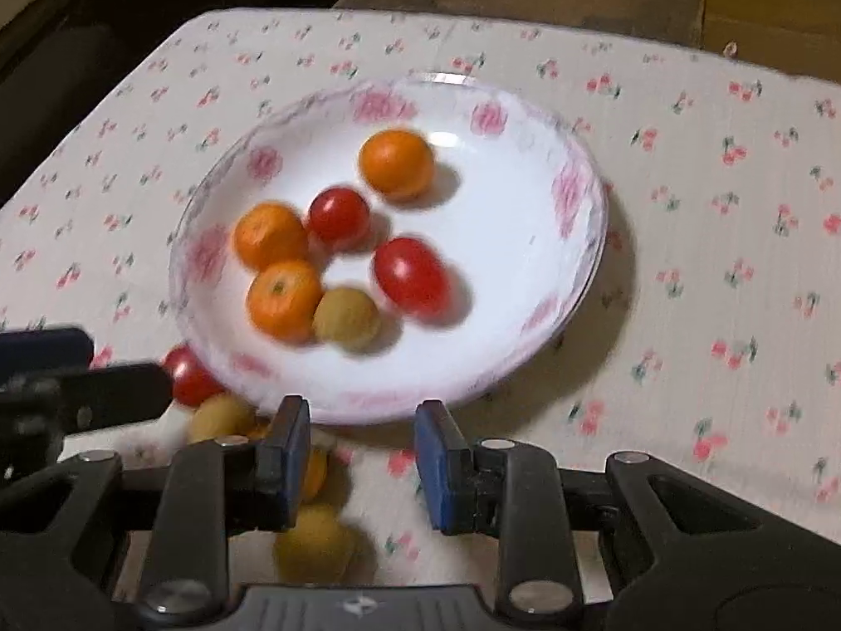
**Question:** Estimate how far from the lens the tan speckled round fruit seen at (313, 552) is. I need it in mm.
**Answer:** 191 mm.

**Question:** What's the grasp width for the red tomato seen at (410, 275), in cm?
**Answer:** 2.5 cm.

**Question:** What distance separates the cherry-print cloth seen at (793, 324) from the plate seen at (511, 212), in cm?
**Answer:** 13.6 cm.

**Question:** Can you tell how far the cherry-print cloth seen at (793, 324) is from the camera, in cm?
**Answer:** 20.9 cm.

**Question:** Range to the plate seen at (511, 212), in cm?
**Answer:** 27.1 cm.

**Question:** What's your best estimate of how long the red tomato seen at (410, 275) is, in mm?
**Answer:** 36 mm.

